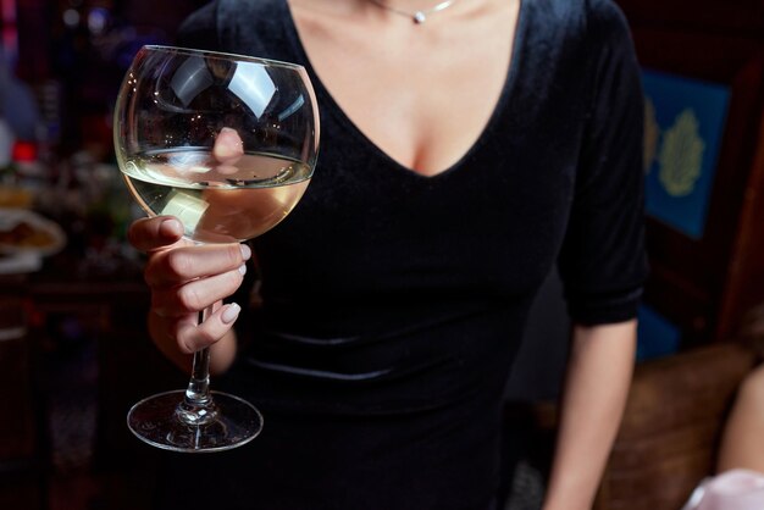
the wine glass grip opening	0.087 metres
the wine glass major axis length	0.196 metres
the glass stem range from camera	0.718 metres
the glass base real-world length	0.073 metres
